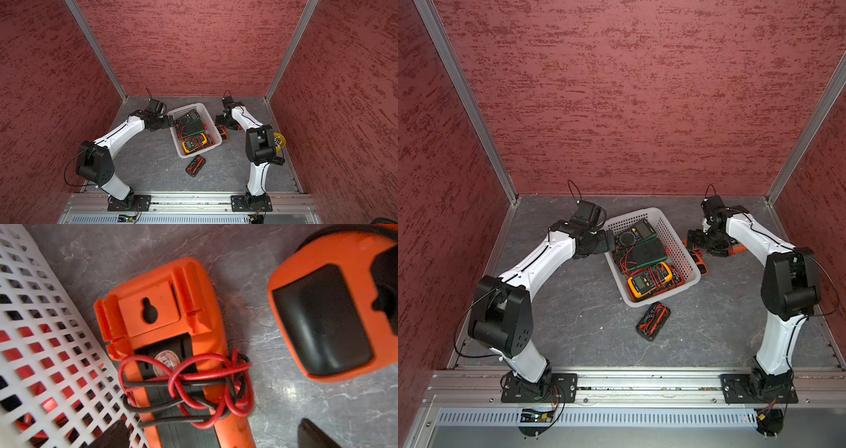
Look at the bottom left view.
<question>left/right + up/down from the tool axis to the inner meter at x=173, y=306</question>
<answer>2.3 cm left, 5.2 cm up</answer>
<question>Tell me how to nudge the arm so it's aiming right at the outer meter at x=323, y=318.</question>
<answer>6.0 cm right, 5.1 cm up</answer>
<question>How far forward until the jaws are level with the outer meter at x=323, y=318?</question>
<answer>around 2.5 cm</answer>
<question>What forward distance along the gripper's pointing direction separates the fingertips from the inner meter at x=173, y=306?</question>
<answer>around 3.8 cm</answer>
